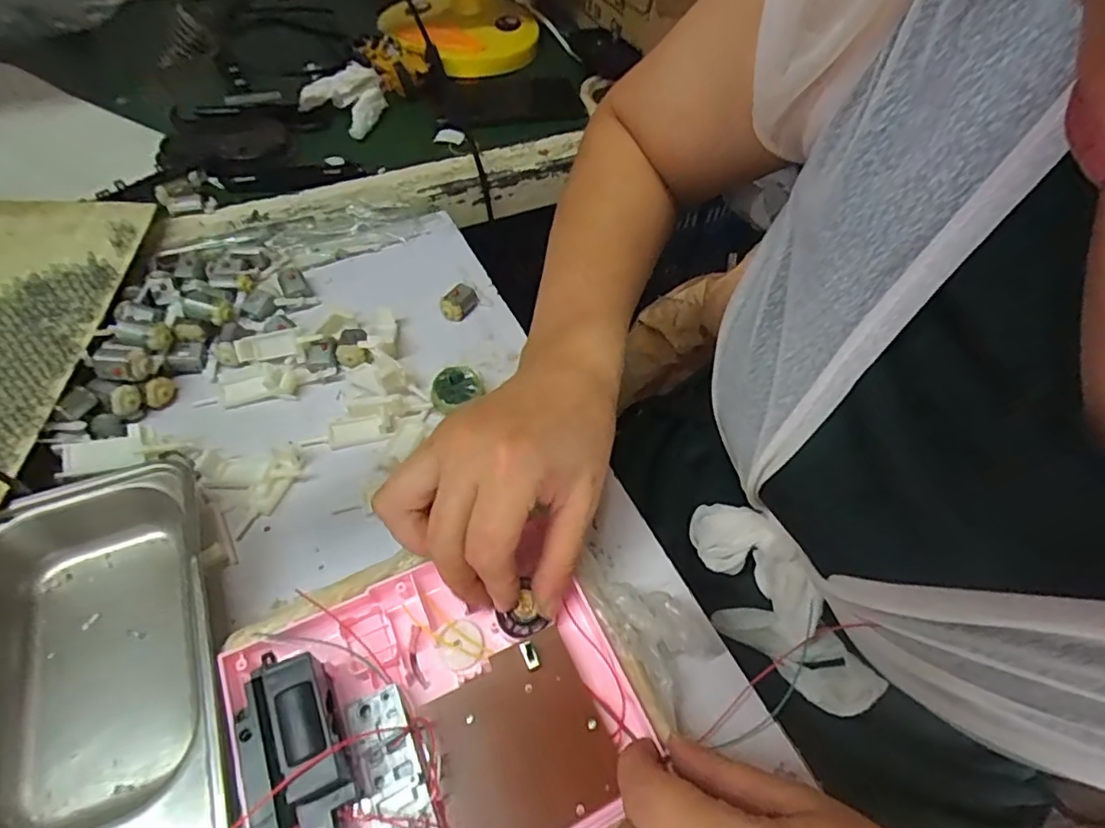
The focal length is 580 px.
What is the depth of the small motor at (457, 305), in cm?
44.2
